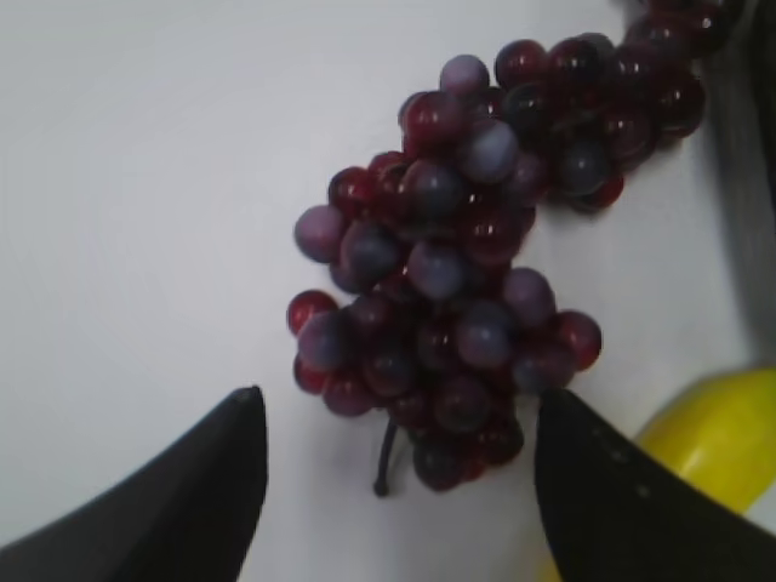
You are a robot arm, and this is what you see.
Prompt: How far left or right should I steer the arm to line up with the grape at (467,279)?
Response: 0.8 inches to the right

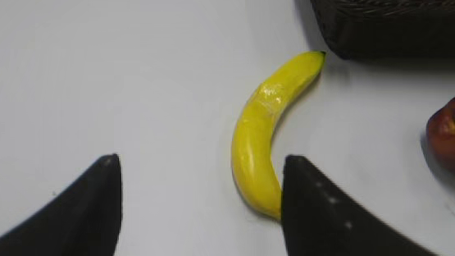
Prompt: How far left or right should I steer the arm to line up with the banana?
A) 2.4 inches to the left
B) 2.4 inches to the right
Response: B

